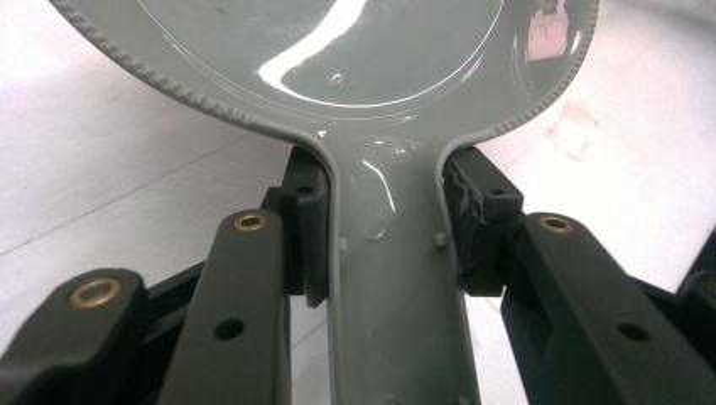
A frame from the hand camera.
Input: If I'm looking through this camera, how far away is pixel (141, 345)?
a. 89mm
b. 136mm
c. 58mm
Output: c
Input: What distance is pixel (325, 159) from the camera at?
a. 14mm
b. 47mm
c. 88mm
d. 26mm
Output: c
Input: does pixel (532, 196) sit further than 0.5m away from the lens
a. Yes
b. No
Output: b
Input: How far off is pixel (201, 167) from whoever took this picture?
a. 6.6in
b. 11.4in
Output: a
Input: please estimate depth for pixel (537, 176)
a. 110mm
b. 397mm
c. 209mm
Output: c
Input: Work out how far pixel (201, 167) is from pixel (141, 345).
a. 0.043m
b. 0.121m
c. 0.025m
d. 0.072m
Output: b
